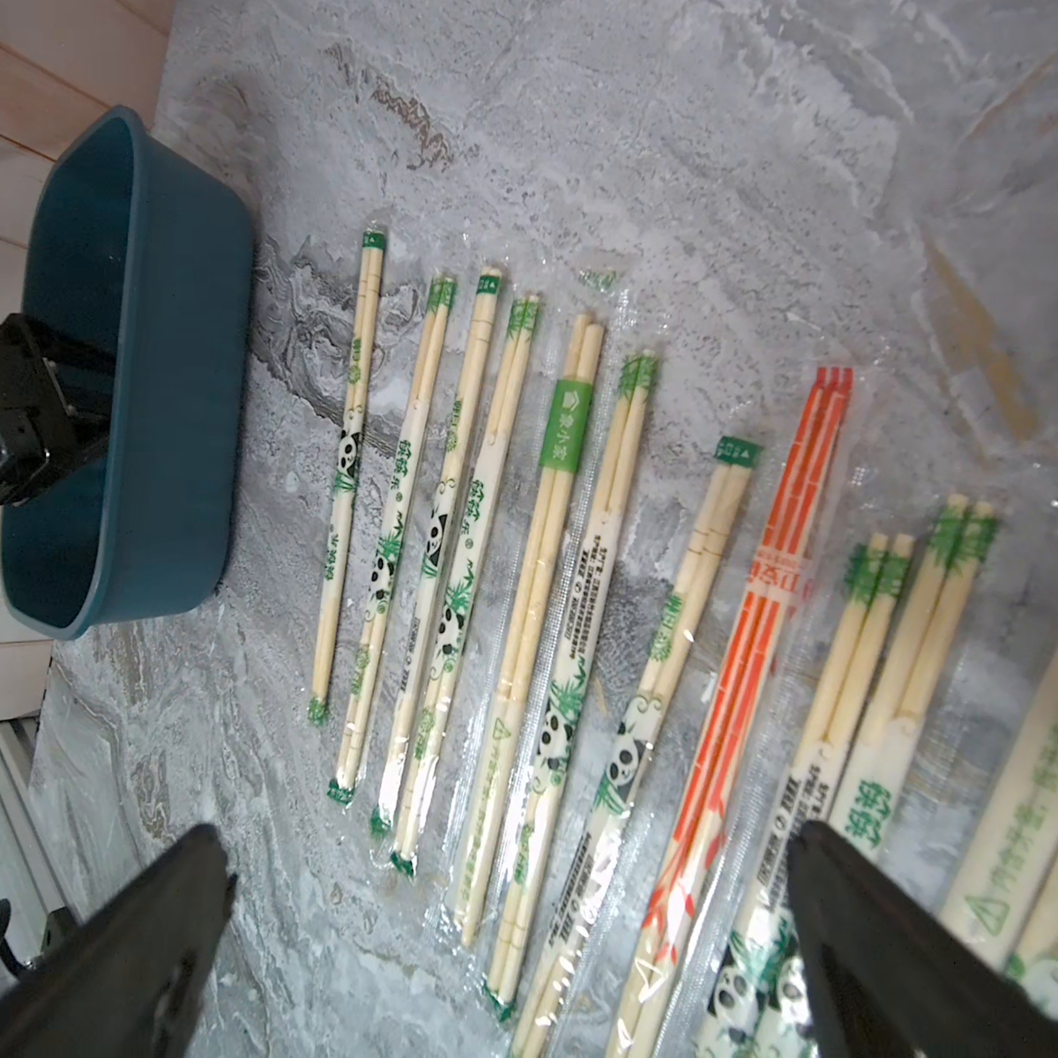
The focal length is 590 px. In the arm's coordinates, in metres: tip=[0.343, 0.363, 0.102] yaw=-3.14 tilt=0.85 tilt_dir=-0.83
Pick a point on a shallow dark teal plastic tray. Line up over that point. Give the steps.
Shallow dark teal plastic tray: pixel (137, 273)
Where the gripper would land: (704, 758)
Offset right in the picture ≈ -0.223 m
Offset up in the picture ≈ 0.169 m
Picture right, in the arm's axes = (cos(yaw), sin(yaw)) = (cos(-3.14), sin(-3.14)) = (-1.000, -0.002)
Picture up, in the arm's axes = (-sin(yaw), cos(yaw)) = (0.002, -1.000)
Move = offset right × picture right + offset up × picture up = -0.223 × (-1.000, -0.002) + 0.169 × (0.002, -1.000) = (0.223, -0.169) m
New position = tip + move = (0.343, 0.363) + (0.223, -0.169) = (0.566, 0.194) m
Length of the move = √(0.223² + (-0.169)²) = 0.280 m
Lined up before moving (within 0.02 m)? 0.280 ≥ 0.02, so no
